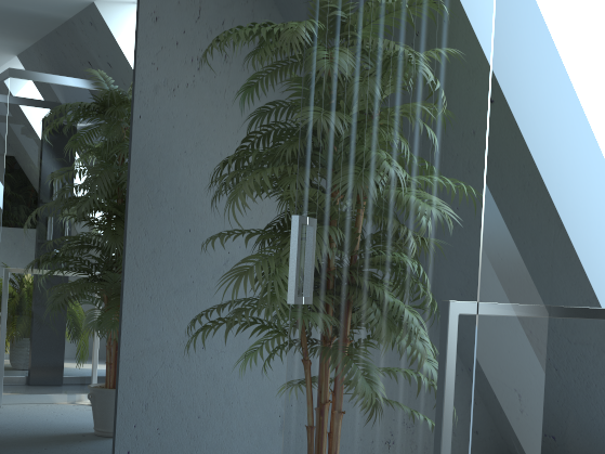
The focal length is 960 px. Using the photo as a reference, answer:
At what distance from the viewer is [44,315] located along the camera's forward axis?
3.86 m

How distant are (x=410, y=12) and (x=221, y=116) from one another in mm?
2723

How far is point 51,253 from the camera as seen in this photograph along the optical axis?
3.89 m

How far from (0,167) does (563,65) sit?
2.79 m

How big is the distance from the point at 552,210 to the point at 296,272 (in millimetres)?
428

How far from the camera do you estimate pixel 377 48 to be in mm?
1627

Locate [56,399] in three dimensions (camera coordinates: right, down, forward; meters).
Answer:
(-1.01, 0.71, 3.88)

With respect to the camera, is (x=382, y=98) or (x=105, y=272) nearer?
(x=382, y=98)

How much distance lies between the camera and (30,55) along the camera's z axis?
386 cm

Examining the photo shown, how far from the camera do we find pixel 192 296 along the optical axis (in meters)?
4.18

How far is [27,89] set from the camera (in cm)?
385

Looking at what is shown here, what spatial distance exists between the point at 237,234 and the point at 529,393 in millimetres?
1783

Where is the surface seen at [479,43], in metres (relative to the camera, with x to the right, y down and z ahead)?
(0.28, -0.29, 1.56)

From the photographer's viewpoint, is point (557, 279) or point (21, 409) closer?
point (557, 279)

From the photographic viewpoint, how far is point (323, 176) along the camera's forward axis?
65.0 inches

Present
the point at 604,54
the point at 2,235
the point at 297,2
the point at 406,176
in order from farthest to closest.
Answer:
the point at 297,2
the point at 2,235
the point at 406,176
the point at 604,54

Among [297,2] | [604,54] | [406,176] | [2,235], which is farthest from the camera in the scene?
[297,2]

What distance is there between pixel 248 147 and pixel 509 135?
2.01 metres

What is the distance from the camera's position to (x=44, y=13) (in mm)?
3894

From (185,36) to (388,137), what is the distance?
2751mm

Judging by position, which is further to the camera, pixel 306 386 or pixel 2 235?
pixel 2 235

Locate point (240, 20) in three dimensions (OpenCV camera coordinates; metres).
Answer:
(-0.28, -0.92, 4.33)

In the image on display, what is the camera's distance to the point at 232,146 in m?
4.30
